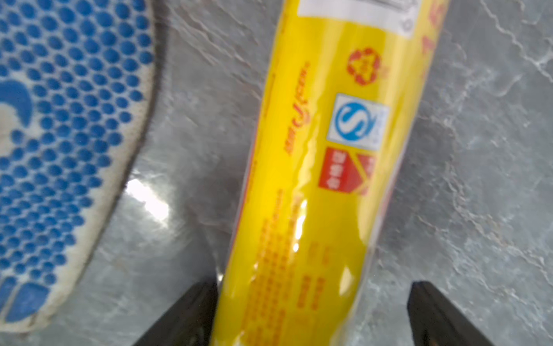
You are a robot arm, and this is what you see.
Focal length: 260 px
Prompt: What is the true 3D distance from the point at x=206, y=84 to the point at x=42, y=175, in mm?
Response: It comes to 49 mm.

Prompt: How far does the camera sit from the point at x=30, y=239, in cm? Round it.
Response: The depth is 9 cm.

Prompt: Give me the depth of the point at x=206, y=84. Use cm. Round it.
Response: Roughly 8 cm.

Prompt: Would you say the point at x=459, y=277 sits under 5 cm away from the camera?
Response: no

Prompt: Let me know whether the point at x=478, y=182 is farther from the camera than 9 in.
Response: no

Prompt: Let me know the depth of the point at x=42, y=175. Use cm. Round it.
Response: Depth: 8 cm.

